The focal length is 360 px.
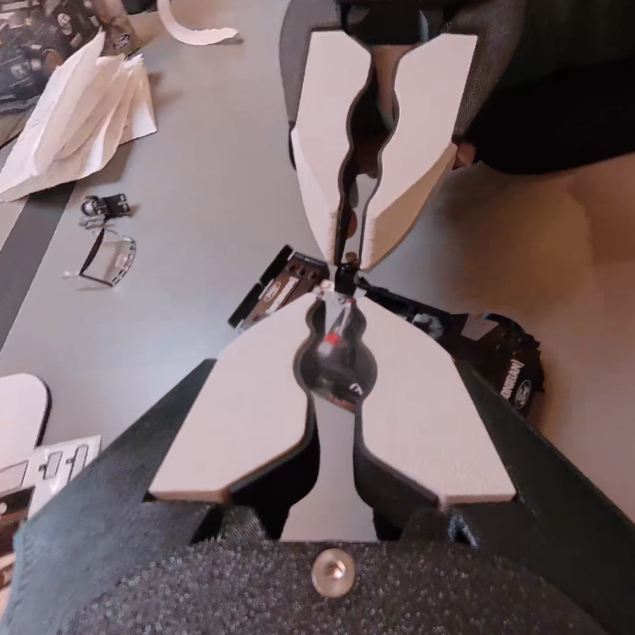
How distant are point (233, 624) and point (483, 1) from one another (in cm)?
19.2

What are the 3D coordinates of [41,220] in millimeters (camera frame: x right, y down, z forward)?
(-253, -88, 351)

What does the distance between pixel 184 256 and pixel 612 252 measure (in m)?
0.300

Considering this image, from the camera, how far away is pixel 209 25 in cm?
53.3

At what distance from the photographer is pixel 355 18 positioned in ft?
0.473

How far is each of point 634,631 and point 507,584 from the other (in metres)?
0.017

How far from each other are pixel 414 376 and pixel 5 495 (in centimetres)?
23.8

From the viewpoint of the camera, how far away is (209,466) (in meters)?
0.068

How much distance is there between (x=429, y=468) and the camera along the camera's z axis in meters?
0.065

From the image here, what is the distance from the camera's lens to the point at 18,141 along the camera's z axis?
0.387m

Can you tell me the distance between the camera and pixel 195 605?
46 mm

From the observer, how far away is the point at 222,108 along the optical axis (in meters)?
0.398

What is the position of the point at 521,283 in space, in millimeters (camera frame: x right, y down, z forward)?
(130, -21, 218)

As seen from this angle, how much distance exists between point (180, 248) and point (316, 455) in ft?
0.837

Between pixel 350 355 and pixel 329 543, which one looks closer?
pixel 329 543

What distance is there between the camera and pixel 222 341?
0.788 ft

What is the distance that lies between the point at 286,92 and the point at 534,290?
0.177m

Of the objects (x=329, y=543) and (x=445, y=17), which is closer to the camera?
(x=329, y=543)

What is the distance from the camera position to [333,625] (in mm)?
43

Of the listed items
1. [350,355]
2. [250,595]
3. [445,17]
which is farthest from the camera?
[350,355]

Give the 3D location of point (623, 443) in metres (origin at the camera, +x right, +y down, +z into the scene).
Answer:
(0.149, 0.062, 0.162)

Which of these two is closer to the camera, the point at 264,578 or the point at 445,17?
the point at 264,578

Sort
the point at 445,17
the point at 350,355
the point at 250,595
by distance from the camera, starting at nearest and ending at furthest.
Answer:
the point at 250,595 → the point at 445,17 → the point at 350,355
